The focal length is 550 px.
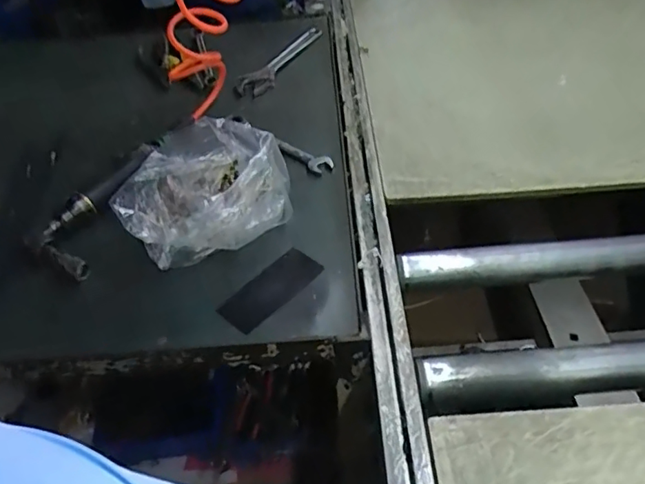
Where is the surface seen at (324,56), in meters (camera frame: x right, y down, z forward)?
(0.003, -0.323, 0.961)

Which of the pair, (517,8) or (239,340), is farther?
(517,8)

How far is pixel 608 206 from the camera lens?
88.7 cm

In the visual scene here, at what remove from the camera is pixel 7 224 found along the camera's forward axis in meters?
0.69

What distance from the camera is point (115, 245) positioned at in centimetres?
65.9

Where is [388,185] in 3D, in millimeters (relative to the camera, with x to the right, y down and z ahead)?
(88, -75, 725)

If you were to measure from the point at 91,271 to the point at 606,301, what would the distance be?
92.2 cm

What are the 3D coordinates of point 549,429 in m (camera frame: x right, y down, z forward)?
(0.202, 0.167, 0.490)

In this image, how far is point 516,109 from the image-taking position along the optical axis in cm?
82.0

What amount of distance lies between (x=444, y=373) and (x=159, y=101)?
2.455 ft

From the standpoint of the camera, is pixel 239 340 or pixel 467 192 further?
pixel 467 192

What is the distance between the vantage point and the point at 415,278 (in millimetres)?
656

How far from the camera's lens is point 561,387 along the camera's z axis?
21.66 inches

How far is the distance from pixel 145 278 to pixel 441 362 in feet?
1.15

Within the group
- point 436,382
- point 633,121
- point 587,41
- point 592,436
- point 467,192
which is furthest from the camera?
point 587,41

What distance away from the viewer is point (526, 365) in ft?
1.81

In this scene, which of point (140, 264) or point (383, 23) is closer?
point (140, 264)

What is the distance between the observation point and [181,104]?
0.96 metres

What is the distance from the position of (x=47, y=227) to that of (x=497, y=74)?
0.68 m

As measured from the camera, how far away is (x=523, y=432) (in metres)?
0.49

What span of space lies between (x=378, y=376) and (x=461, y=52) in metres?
0.59

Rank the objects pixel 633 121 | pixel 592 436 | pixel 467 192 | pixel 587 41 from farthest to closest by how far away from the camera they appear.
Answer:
1. pixel 587 41
2. pixel 633 121
3. pixel 467 192
4. pixel 592 436

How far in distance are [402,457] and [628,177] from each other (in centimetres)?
46.7
